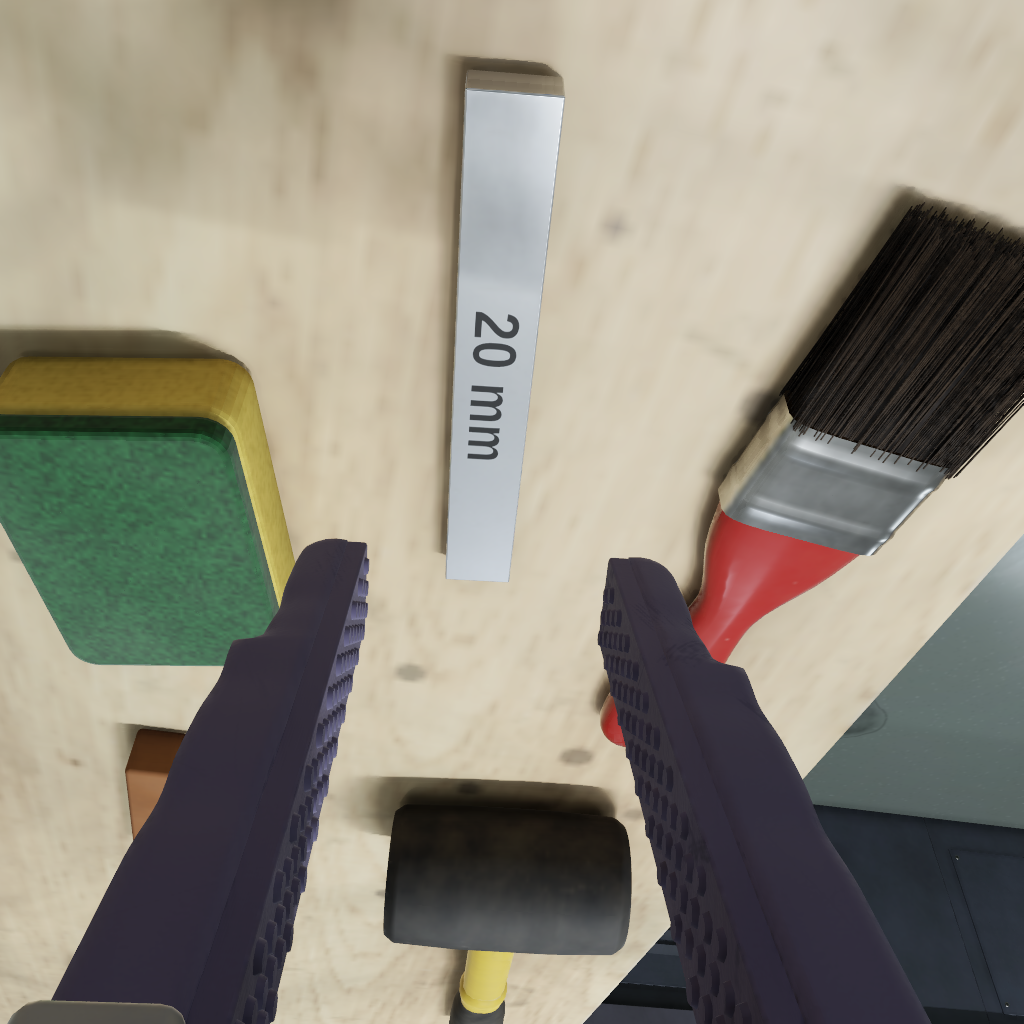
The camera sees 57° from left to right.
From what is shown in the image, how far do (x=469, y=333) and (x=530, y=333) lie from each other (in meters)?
0.015

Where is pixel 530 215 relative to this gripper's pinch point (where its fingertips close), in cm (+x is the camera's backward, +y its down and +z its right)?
(-3.7, -7.9, 0.9)

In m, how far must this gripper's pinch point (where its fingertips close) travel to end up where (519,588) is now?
0.143

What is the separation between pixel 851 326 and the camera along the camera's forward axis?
22.3 centimetres

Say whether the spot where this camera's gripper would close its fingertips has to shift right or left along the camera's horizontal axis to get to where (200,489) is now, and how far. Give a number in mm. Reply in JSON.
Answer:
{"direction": "left", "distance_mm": 73}

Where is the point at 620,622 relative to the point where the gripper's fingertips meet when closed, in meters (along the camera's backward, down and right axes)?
(0.018, 0.003, 0.022)

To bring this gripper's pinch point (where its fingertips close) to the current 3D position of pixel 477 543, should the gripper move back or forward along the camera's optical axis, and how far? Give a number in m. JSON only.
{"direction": "forward", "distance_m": 0.112}

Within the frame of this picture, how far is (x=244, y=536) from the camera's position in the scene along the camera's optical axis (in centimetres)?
24.5

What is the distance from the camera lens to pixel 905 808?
230.5cm

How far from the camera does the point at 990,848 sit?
7.596 feet

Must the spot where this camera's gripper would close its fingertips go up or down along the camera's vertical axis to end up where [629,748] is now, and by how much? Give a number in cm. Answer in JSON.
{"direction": "down", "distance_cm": 2.0}

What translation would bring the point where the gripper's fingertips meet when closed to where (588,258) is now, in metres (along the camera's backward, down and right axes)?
(-0.055, -0.075, 0.023)

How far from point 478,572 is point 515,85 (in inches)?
5.74

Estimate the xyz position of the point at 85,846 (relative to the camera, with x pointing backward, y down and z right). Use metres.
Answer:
(-0.448, 0.160, -0.204)

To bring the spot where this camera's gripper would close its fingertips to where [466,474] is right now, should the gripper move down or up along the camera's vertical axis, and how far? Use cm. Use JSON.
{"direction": "up", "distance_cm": 2.5}

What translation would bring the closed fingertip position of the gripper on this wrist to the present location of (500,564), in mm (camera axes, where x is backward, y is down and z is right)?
(-119, 2, 1)

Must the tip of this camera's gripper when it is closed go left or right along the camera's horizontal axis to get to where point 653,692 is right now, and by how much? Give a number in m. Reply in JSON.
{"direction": "right", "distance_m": 0.023}

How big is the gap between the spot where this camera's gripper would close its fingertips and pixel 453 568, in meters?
0.121

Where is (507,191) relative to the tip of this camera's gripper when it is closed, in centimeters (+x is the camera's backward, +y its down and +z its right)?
(-3.3, -8.3, 0.4)

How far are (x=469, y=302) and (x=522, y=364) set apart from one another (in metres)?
0.022
